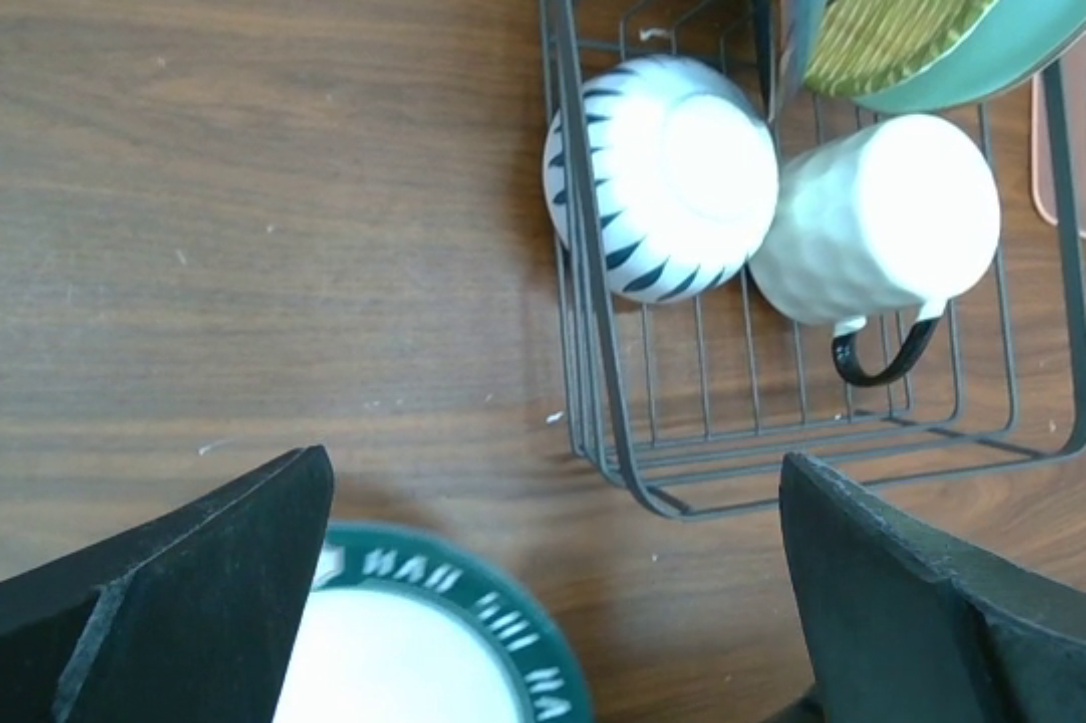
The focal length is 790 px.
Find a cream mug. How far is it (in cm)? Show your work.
Location: (888, 221)
Edge pixels: (794, 320), (973, 141)
Apparent span = √((973 - 794)² + (320 - 141)²) = 253 px
Actual span ≈ 11.5 cm
Distance = focal length × actual span / apparent span = 790 × 11.5 / 253 = 35.9 cm
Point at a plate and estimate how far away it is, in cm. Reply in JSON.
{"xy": [432, 687], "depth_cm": 30.4}
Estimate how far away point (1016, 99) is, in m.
0.532
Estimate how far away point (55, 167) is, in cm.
29.4
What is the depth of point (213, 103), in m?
0.318
